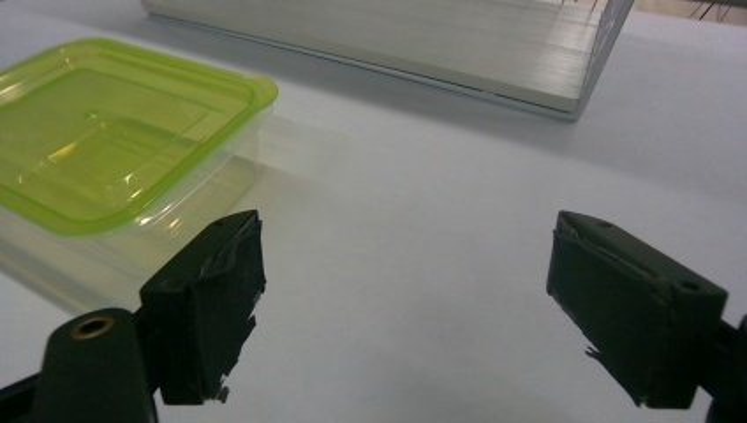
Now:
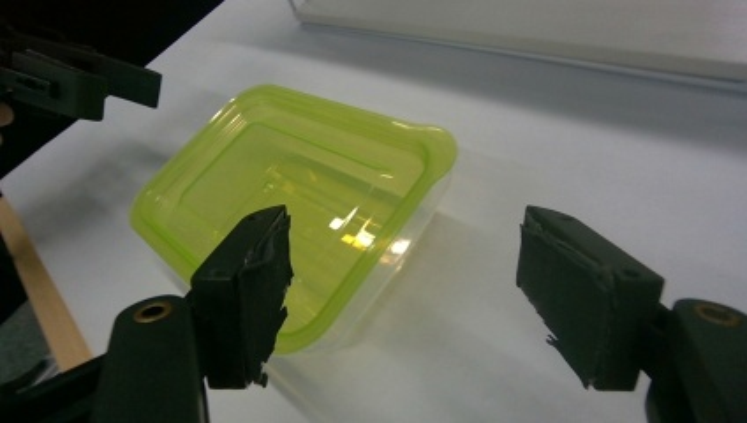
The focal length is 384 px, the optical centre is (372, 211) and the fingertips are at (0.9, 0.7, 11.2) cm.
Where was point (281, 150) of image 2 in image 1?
[105, 98]
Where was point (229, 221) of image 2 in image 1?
[37, 155]
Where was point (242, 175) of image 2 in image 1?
[60, 115]
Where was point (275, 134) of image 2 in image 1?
[103, 80]
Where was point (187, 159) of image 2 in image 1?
out of view
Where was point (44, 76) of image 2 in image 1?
out of view
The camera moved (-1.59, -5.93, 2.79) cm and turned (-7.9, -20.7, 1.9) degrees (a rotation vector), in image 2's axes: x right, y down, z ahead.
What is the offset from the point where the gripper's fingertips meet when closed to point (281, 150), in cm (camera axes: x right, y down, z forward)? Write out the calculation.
In image 1: (105, 98)
Lens distortion: small
Corrected for the turn = (105, 98) rotated by (7.9, 20.7, -1.9) degrees = (265, 67)
Shift in y = 67 - 150 = -83 px
Pixels from centre = 67 - 211 = -144 px
Depth = (focal length × move down - pixels from centre × move ahead) / shift = (384 × (-5.93) - (-144) × 2.79) / (-83) = (-2277.12 - (-401.76)) / (-83) = -1875.36 / (-83) = 22.6 cm
Right of the camera = (x - centre x) × depth / focal length = (281 - 372) × 22.6 / 384 = -5.4 cm
Down from the camera = (y - centre y) × depth / focal length = (150 - 211) × 22.6 / 384 = -3.6 cm
Offset = (right, down, depth) - fingertips = (-5.4, -3.6, 22.6) - (0.9, 0.7, 11.2) = (-6.3, -4.3, 11.4) cm
Would the fingertips close on that exact spot? no
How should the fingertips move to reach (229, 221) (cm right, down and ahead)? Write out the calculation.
In image 1: (37, 155)
Lens distortion: small
Corrected for the turn = (37, 155) rotated by (7.9, 20.7, -1.9) degrees = (222, 123)
Shift in y = 123 - 221 = -98 px
Pixels from centre = 123 - 211 = -88 px
Depth = (focal length × move down - pixels from centre × move ahead) / shift = (384 × (-5.93) - (-88) × 2.79) / (-98) = (-2277.12 - (-245.52)) / (-98) = -2031.6 / (-98) = 20.7 cm
Right of the camera = (x - centre x) × depth / focal length = (229 - 372) × 20.7 / 384 = -7.7 cm
Down from the camera = (y - centre y) × depth / focal length = (221 - 211) × 20.7 / 384 = 0.5 cm
Offset = (right, down, depth) - fingertips = (-7.7, 0.5, 20.7) - (0.9, 0.7, 11.2) = (-8.6, -0.2, 9.5) cm
Would the fingertips close on that exact spot? no
